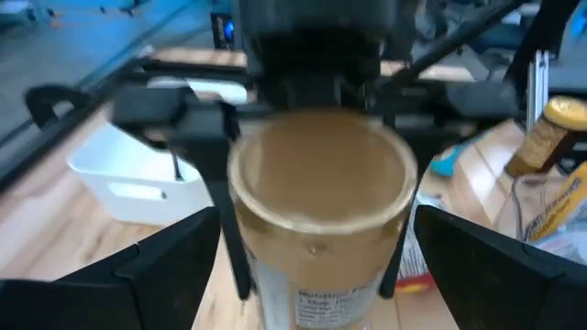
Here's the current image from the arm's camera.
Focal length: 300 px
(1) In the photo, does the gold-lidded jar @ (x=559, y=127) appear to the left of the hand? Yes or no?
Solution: No
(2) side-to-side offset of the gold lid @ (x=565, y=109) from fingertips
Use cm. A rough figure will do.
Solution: Right 30 cm
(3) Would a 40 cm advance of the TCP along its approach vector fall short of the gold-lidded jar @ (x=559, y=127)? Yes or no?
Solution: No
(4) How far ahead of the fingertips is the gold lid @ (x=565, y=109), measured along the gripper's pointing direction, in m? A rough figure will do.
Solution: Approximately 0.25 m
